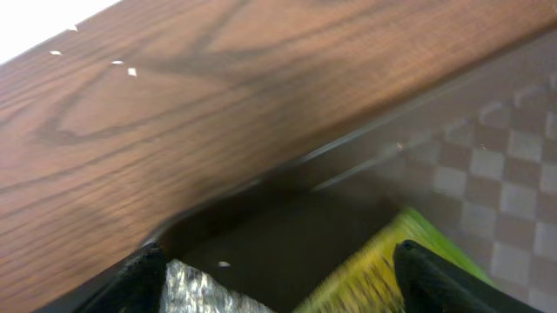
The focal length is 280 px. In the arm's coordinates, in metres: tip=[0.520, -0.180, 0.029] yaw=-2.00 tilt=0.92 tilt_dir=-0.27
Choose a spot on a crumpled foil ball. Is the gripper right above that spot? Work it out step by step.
Crumpled foil ball: pixel (196, 291)
Going straight down, the gripper lands at: (292, 264)
Error right in the image ≈ -0.043 m
Error up in the image ≈ -0.012 m
Image right, in the arm's axes = (cos(yaw), sin(yaw)) = (cos(-2.00), sin(-2.00)) = (-0.416, -0.909)
Image up, in the arm's axes = (-sin(yaw), cos(yaw)) = (0.909, -0.416)
Move = error right * image right + error up * image up = -0.043 * (-0.416, -0.909) + (-0.012) * (0.909, -0.416) = (0.007, 0.044) m
New position = tip + move = (0.520, -0.180) + (0.007, 0.044) = (0.527, -0.136) m
Distance to move = sqrt(0.007^2 + 0.044^2) = 0.045 m
Lined up (within 0.02 m)? 0.045 >= 0.02, so no
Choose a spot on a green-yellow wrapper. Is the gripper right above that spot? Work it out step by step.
Green-yellow wrapper: pixel (383, 269)
Going straight down, the gripper lands at: (292, 264)
Error right in the image ≈ 0.037 m
Error up in the image ≈ -0.003 m
Image right, in the arm's axes = (cos(yaw), sin(yaw)) = (cos(-2.00), sin(-2.00)) = (-0.416, -0.909)
Image up, in the arm's axes = (-sin(yaw), cos(yaw)) = (0.909, -0.416)
Move = error right * image right + error up * image up = 0.037 * (-0.416, -0.909) + (-0.003) * (0.909, -0.416) = (-0.018, -0.032) m
New position = tip + move = (0.520, -0.180) + (-0.018, -0.032) = (0.502, -0.212) m
Distance to move = sqrt((-0.018)^2 + (-0.032)^2) = 0.037 m
Lined up (within 0.02 m)? 0.037 >= 0.02, so no
